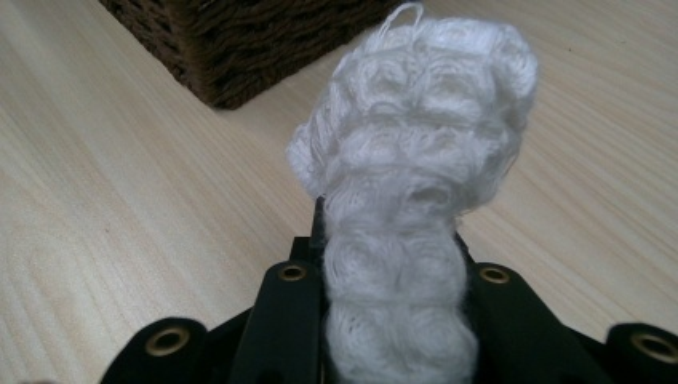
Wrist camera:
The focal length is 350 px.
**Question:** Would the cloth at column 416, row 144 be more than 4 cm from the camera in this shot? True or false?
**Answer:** true

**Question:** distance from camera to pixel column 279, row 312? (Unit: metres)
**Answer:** Depth: 0.062 m.

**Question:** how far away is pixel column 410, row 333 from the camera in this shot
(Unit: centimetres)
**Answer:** Roughly 6.1 cm.

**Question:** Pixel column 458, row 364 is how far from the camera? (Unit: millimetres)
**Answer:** The depth is 60 mm.

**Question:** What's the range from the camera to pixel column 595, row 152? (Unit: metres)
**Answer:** 0.176 m.

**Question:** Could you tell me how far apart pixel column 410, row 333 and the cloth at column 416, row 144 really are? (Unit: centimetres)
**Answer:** It's about 3.5 cm.

